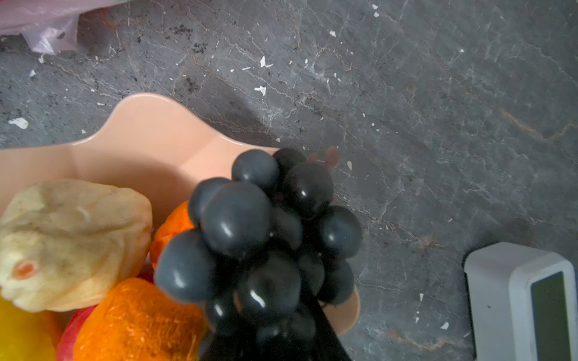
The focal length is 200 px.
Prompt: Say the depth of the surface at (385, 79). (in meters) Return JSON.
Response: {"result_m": 0.211}

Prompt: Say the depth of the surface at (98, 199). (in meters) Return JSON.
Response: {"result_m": 0.109}

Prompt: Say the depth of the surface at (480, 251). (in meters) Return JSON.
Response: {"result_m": 0.227}

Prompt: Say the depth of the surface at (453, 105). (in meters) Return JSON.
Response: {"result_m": 0.225}

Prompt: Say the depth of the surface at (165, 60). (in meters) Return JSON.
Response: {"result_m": 0.179}

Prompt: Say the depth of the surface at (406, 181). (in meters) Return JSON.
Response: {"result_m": 0.218}

